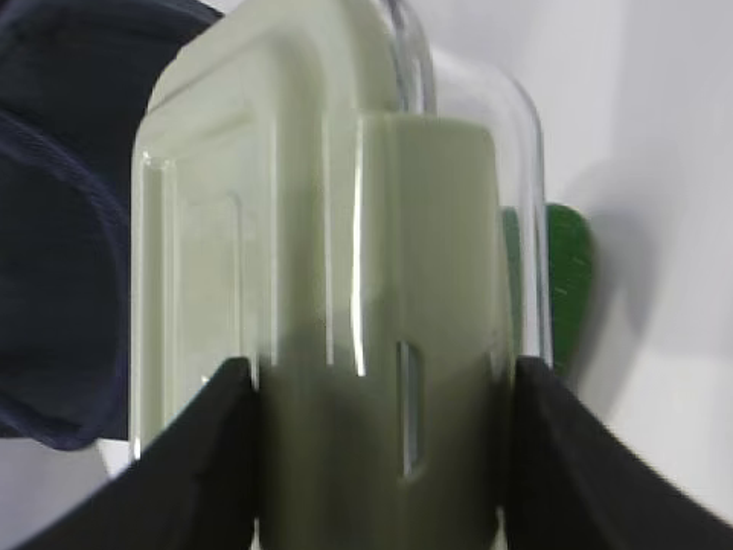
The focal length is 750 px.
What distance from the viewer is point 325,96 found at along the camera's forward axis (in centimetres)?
10.3

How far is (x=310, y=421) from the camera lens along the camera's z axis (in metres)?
0.099

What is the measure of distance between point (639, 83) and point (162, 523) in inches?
9.78

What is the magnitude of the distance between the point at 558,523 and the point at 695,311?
0.579 ft

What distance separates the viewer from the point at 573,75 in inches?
11.71

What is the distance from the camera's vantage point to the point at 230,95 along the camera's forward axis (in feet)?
0.407

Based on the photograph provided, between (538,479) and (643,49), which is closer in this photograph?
(538,479)

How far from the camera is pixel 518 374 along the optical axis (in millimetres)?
109

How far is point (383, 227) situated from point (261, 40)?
0.043 meters

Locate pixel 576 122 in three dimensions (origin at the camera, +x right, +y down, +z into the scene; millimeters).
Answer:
(83, -60, 292)

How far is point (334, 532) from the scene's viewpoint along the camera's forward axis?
0.097 m

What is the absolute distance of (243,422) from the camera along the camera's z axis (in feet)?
0.324

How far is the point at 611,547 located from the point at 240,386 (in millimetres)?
54

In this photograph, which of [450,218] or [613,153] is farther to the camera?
[613,153]

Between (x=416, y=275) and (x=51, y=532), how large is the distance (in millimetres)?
49

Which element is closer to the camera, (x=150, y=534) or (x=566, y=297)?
(x=150, y=534)

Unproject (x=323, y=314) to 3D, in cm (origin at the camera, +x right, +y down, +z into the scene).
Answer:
(-0.6, 0.5, 9.9)

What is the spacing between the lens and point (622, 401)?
0.255 meters

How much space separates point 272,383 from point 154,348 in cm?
6.9

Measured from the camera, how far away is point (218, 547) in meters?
0.087

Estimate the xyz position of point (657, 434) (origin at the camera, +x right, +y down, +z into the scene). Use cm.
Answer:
(9.4, 5.2, 24.3)
